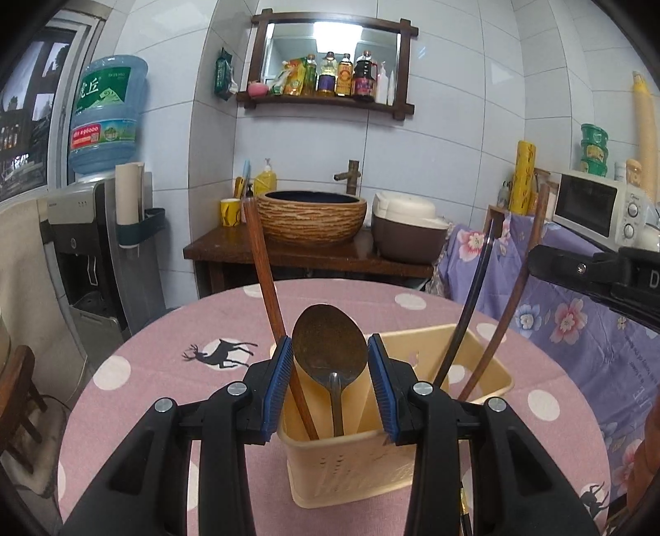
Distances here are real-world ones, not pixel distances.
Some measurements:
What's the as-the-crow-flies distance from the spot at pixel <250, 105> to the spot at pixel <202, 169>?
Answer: approximately 0.417 metres
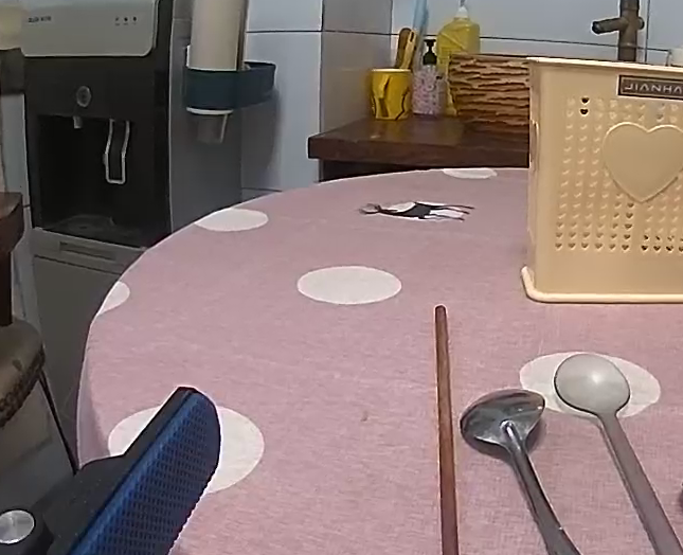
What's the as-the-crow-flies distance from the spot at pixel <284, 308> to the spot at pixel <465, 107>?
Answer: approximately 0.792 metres
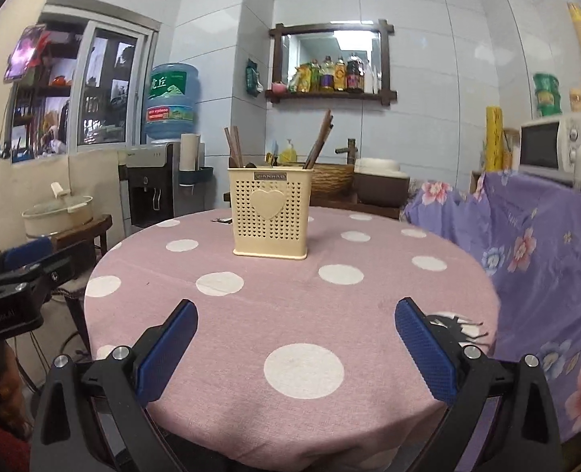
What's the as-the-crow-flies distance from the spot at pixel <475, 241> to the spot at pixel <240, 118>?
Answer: approximately 1.235 metres
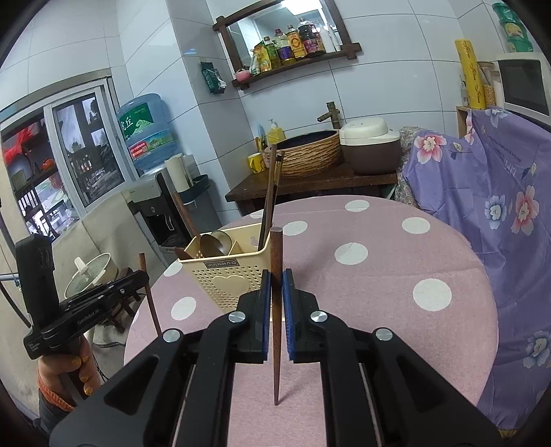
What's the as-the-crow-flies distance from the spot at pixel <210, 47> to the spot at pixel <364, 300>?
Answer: approximately 1.404 metres
